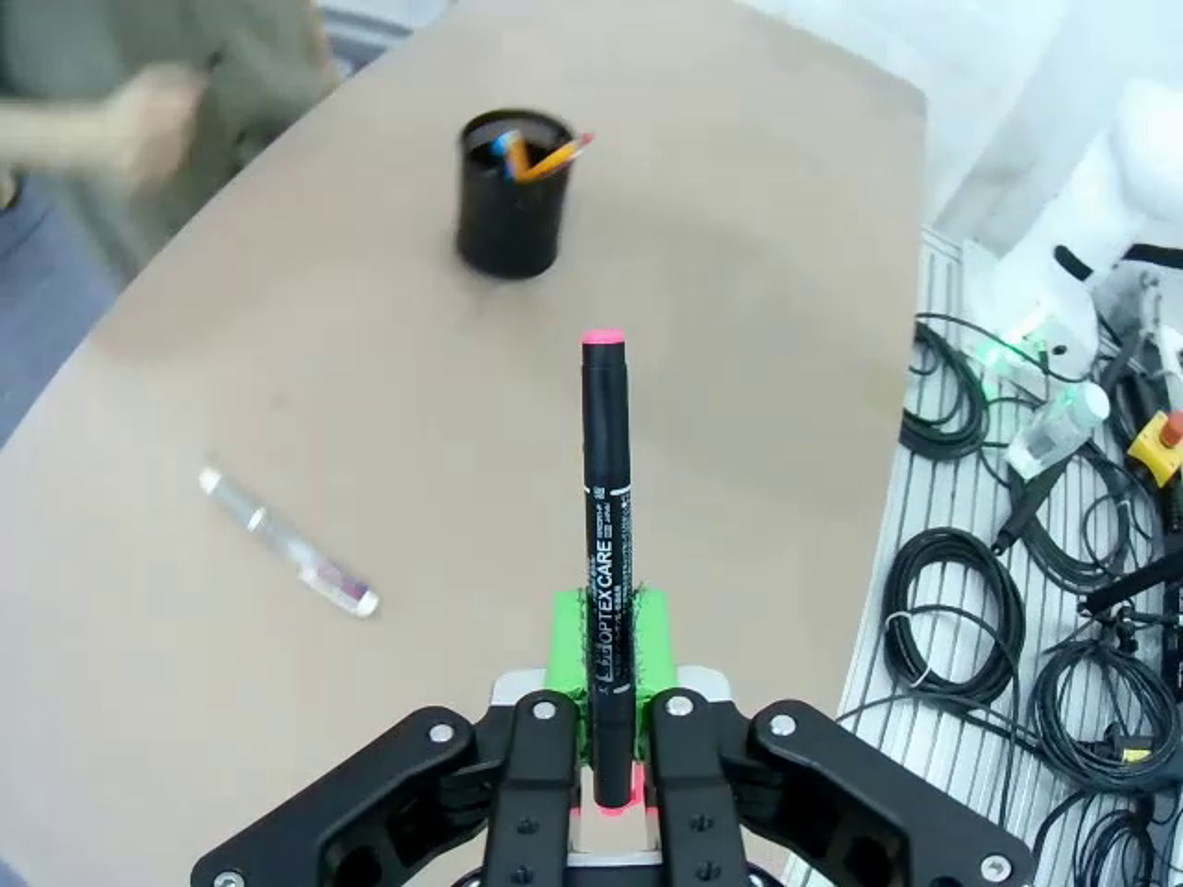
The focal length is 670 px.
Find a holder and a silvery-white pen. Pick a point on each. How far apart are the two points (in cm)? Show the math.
Holder: pixel (511, 194), depth ≈ 40.3 cm
Silvery-white pen: pixel (289, 542), depth ≈ 36.3 cm
Offset across the image ≈ 25.0 cm
Depth offset = 40.3 − 36.3 = 4.0 cm
Distance = √(offset across the image² + depth offset²) = √(25.0² + 4.0²) = 25.3 cm
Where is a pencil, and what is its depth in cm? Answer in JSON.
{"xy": [549, 159], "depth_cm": 39.5}
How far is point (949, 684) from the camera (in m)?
0.529
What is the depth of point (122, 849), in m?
0.266
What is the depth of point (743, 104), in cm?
64.7
